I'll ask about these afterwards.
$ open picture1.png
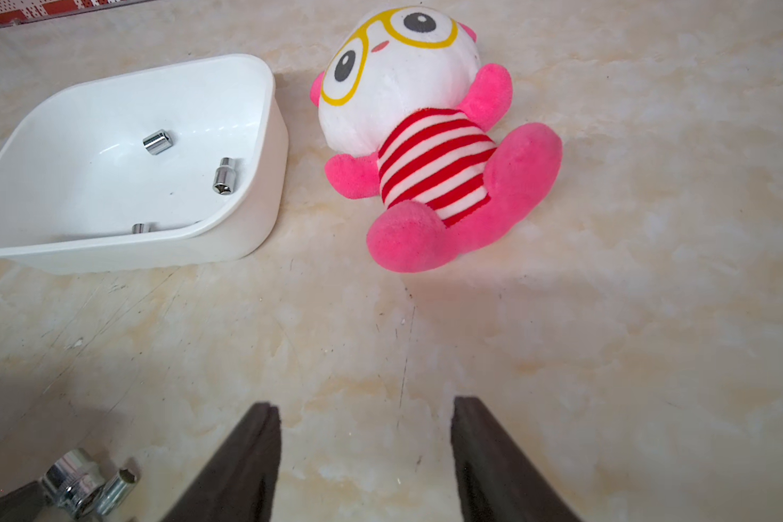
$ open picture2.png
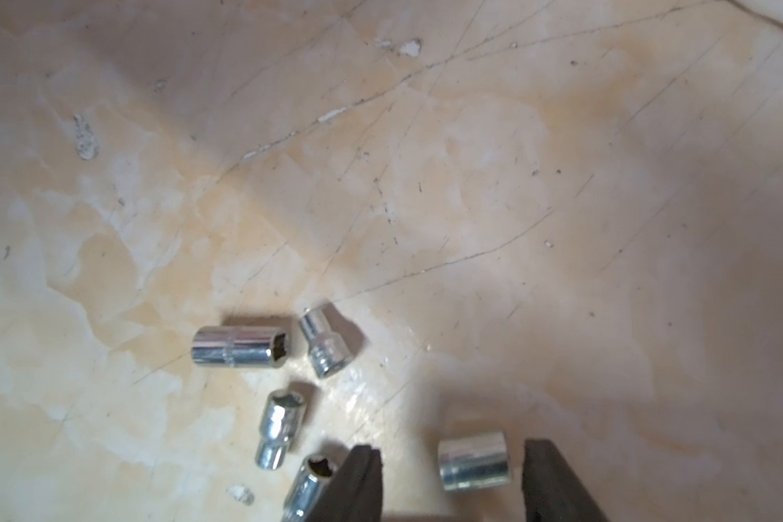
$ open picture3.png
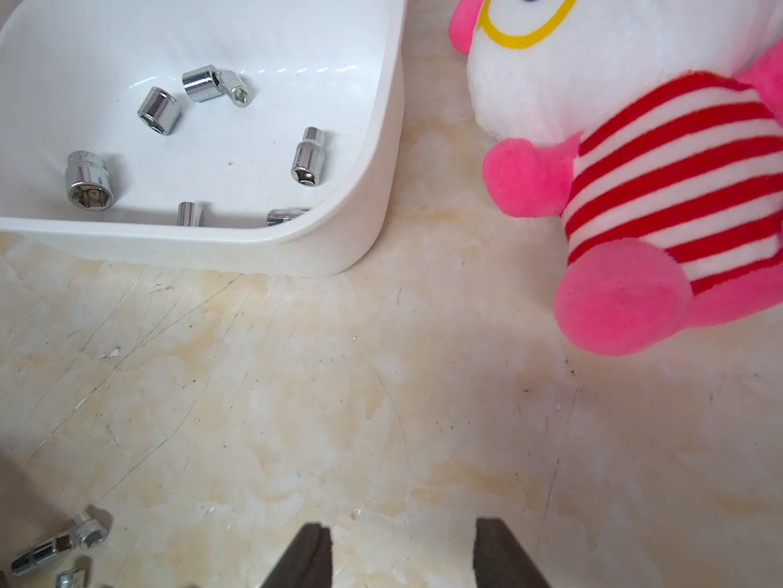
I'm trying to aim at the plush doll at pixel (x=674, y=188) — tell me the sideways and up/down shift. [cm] Right: 9.6 centimeters, up: 7.1 centimeters
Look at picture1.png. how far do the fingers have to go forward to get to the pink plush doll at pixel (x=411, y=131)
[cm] Around 15.7 centimeters
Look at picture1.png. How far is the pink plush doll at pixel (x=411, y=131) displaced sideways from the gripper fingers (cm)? Right: 3.0 centimeters
